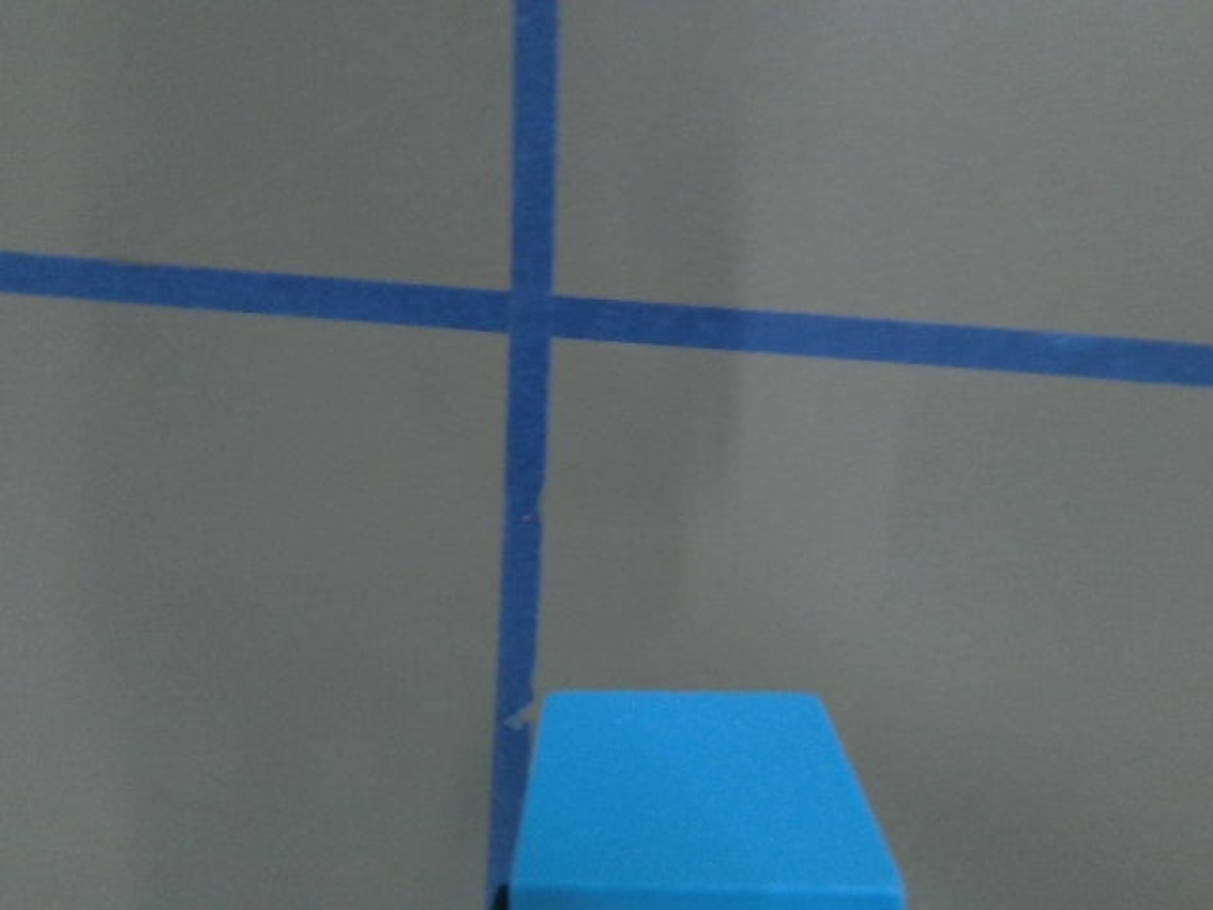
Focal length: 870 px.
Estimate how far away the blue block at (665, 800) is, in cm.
11.5
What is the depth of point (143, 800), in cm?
23.7
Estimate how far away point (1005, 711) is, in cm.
22.3
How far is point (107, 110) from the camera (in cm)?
20.0
